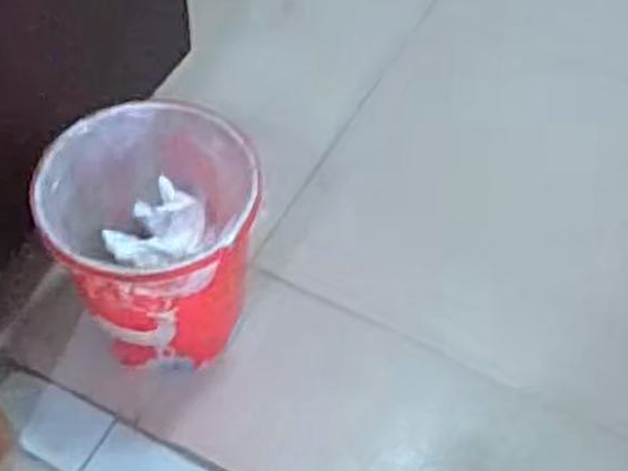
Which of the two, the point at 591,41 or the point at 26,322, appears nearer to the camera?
the point at 26,322

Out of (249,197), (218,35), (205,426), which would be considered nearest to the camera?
(249,197)

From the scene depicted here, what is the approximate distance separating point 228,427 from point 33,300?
301mm

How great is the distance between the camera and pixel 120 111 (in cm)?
99.3

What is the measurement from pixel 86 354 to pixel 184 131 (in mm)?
299

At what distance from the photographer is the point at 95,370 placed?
104.6cm

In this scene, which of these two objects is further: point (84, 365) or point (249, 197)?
point (84, 365)

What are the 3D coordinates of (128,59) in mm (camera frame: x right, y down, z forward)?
(-225, -214, 1049)

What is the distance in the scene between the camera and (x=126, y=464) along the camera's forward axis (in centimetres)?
99.6

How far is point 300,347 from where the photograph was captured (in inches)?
41.30

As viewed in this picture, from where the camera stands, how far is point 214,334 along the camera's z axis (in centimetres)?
104.9

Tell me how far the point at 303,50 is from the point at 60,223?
642mm

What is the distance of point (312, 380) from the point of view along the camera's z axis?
103.9cm

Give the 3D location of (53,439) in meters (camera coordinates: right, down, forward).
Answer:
(-0.303, 0.238, 0.997)

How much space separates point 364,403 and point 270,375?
116mm

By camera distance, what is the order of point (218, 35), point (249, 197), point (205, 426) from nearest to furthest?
1. point (249, 197)
2. point (205, 426)
3. point (218, 35)

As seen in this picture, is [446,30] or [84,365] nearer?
[84,365]

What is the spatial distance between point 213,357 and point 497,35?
0.79 m

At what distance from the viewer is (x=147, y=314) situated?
90.8 cm

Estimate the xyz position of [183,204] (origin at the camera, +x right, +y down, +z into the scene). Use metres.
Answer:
(-0.158, -0.038, 1.051)

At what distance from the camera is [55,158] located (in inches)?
37.17

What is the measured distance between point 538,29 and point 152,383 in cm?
89.8

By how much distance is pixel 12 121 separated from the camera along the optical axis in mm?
908
